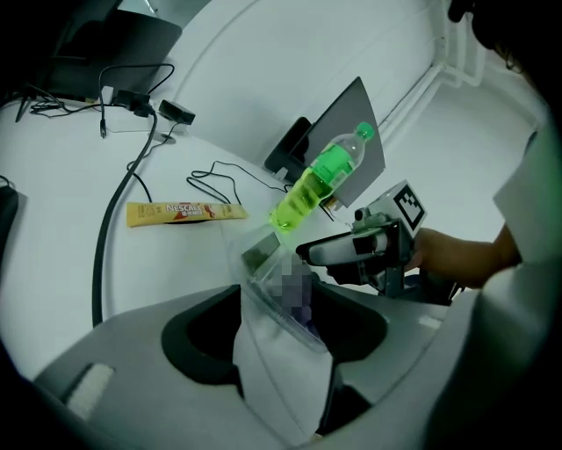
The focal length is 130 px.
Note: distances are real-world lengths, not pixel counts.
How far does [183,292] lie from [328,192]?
22.6 centimetres

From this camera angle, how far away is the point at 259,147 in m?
0.523

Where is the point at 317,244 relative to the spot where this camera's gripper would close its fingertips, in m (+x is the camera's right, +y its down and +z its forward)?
(0.036, -0.029, 0.037)

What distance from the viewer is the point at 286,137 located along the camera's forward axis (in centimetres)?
42.6

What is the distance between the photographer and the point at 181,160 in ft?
0.648

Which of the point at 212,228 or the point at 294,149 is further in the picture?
the point at 294,149

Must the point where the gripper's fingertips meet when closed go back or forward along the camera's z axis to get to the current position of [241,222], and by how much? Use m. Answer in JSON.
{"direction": "forward", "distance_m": 0.080}

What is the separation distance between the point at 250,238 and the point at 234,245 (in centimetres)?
3.1

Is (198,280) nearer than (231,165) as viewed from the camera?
Yes

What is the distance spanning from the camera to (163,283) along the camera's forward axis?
77 mm

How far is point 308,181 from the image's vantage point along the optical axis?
20.7 centimetres

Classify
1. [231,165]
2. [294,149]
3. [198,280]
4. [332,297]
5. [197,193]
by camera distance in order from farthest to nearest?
[294,149]
[231,165]
[197,193]
[198,280]
[332,297]

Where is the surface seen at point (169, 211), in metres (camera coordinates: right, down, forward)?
(-0.108, -0.012, 0.109)

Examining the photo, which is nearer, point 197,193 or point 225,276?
point 225,276

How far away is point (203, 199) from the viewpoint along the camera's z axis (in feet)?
0.566

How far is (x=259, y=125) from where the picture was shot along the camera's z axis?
45.0 cm

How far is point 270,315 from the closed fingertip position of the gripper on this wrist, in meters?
0.043

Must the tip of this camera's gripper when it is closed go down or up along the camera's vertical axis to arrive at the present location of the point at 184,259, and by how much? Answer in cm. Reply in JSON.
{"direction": "up", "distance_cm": 2.1}

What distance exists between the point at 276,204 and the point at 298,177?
1.004 feet

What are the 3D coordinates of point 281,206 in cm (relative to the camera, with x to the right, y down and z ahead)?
(0.4, -3.3, 24.2)

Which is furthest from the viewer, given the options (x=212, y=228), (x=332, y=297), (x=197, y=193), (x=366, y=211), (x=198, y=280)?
(x=366, y=211)

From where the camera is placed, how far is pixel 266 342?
0.095 m

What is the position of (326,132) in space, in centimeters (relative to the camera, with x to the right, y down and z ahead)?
(15.2, -29.6, 36.4)

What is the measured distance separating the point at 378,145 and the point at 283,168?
19.29 inches

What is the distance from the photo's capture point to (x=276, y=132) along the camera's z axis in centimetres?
50.1

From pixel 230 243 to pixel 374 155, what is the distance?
0.756m

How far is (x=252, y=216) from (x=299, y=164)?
306 millimetres
